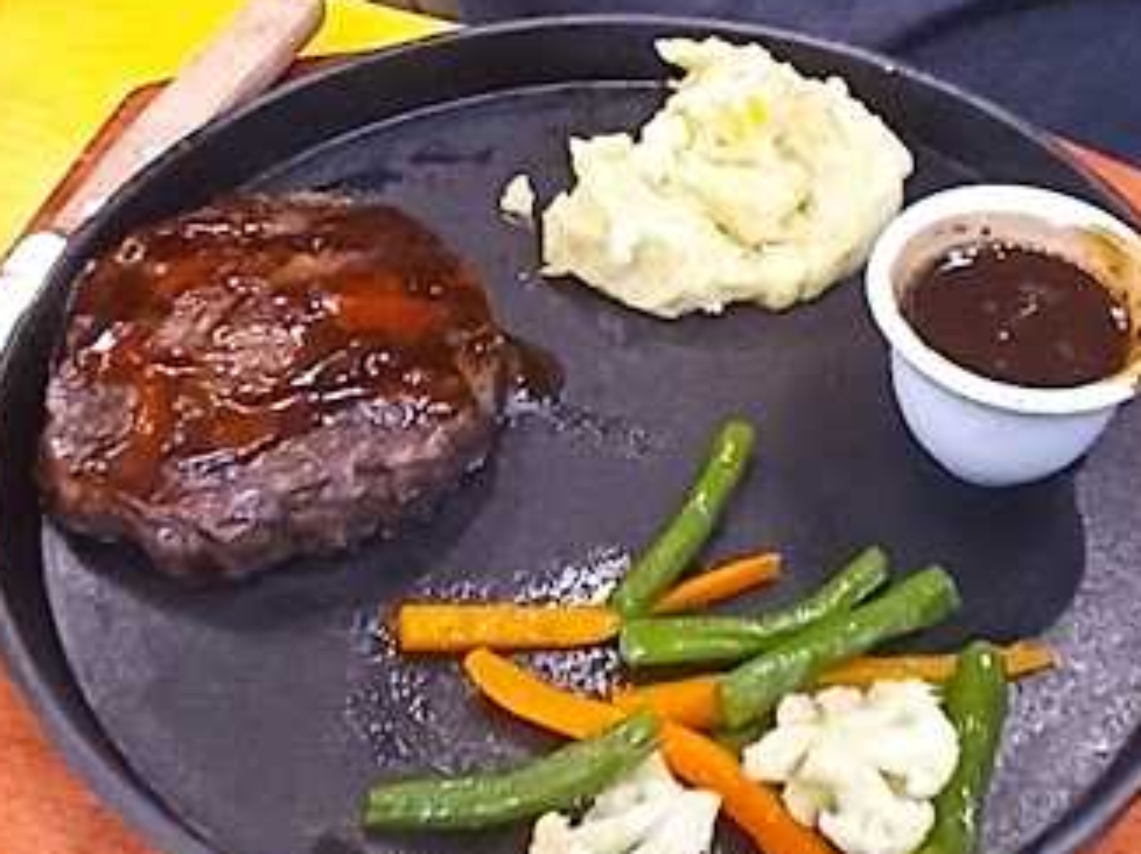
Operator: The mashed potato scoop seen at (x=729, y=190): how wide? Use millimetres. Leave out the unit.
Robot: 77
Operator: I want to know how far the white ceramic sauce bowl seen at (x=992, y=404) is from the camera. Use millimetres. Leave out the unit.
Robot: 704
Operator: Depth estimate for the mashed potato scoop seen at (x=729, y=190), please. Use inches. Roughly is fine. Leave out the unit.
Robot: 30
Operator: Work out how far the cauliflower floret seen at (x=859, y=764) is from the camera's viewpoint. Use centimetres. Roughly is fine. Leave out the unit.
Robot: 66
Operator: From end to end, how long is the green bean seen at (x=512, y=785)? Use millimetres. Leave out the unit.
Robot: 53
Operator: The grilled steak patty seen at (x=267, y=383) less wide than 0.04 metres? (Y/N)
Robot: N
